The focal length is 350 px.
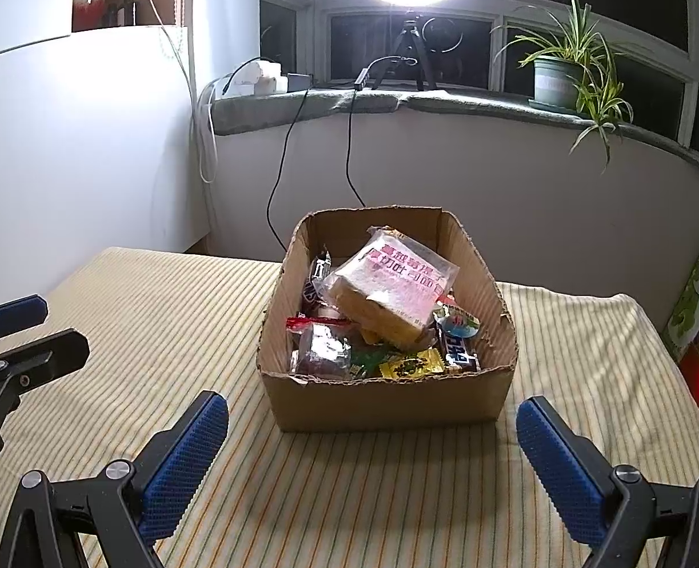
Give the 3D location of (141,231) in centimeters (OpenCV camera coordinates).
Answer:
(-42.1, -10.9, 62.0)

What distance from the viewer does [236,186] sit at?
738 millimetres

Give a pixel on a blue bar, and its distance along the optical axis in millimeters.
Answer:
(458, 350), 256 millimeters

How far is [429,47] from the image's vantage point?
112.1 cm

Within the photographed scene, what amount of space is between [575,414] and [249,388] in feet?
0.870

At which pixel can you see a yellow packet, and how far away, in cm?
(410, 365), 25.4 cm

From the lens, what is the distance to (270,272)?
1.374 ft

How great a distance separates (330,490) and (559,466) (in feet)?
0.537

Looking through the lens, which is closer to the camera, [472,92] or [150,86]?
[150,86]

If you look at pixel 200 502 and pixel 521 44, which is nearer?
pixel 200 502

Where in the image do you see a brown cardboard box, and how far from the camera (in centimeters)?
(390, 404), 20.5 centimeters

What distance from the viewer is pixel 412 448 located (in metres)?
0.219

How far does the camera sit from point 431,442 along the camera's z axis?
222 mm

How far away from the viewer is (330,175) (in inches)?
26.50

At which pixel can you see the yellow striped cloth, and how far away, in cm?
(367, 535), 16.7 cm

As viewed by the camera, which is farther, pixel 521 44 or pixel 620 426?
pixel 521 44

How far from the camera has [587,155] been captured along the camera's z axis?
508 millimetres

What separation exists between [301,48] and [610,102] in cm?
118.7

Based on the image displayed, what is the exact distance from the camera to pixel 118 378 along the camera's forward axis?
10.77 inches

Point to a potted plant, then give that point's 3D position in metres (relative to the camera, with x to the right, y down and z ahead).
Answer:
(556,79), at (0.380, -0.392, 0.496)

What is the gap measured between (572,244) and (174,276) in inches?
27.66

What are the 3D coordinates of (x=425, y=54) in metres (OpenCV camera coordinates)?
(0.150, -0.481, 0.609)
